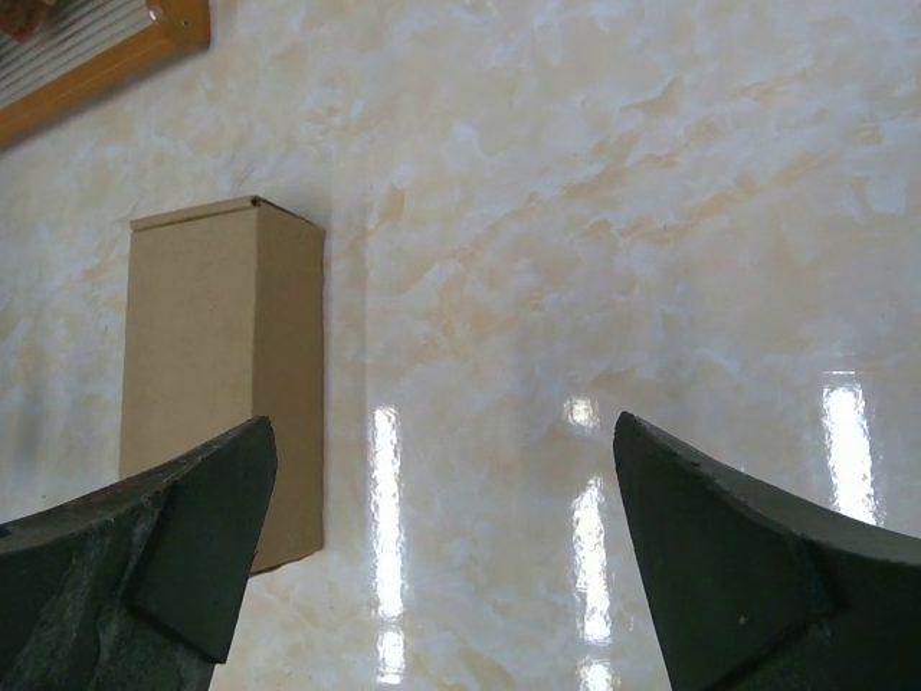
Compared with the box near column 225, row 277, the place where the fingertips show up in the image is lower.
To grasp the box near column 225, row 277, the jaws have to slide left.
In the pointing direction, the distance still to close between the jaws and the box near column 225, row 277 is 13 centimetres.
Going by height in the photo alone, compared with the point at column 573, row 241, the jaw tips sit lower.
